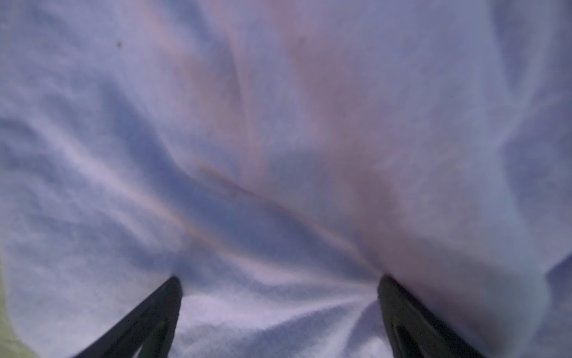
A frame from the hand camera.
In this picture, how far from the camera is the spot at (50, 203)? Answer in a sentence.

Judging by eye, the spot at (50, 203) is 8.8 centimeters from the camera.

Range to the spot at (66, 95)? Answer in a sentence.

The depth of the spot at (66, 95) is 8.3 centimeters.

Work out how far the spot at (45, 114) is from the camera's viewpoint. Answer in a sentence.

The spot at (45, 114) sits 8.1 centimeters from the camera.

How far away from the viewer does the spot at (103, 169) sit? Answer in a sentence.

The image puts the spot at (103, 169) at a depth of 9.1 centimeters.

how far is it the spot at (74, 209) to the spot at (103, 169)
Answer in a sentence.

The actual distance between the spot at (74, 209) and the spot at (103, 169) is close to 2.2 centimeters.

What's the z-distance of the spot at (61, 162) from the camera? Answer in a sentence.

The camera's distance to the spot at (61, 162) comes out to 8.6 centimeters.

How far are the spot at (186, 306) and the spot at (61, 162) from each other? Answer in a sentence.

In the real scene, the spot at (186, 306) and the spot at (61, 162) are separated by 8.2 centimeters, point to point.

